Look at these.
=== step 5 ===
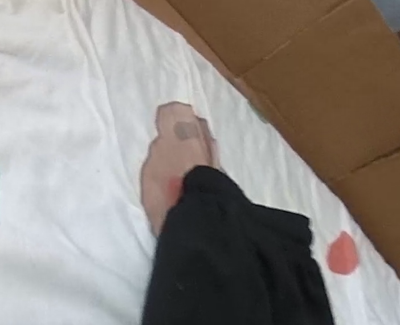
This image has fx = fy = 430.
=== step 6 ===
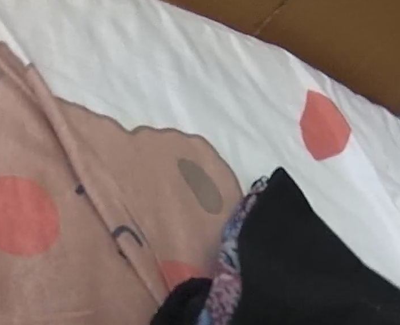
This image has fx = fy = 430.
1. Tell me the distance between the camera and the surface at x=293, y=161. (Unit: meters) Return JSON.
{"estimate_m": 0.331}
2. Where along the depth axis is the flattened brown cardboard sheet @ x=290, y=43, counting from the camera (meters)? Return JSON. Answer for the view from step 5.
{"estimate_m": 0.576}
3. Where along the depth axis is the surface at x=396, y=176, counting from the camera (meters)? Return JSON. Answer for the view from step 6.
{"estimate_m": 0.432}
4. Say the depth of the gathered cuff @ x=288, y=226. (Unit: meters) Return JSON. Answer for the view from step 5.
{"estimate_m": 0.383}
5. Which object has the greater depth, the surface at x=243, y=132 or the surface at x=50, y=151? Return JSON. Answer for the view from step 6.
{"estimate": "surface at x=243, y=132"}
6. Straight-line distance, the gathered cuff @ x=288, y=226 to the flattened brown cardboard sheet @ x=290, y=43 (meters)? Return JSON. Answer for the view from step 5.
{"estimate_m": 0.304}
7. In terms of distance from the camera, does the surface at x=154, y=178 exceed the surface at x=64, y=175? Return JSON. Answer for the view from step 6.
{"estimate": true}
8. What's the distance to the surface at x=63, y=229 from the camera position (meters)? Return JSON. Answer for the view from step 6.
{"estimate_m": 0.181}
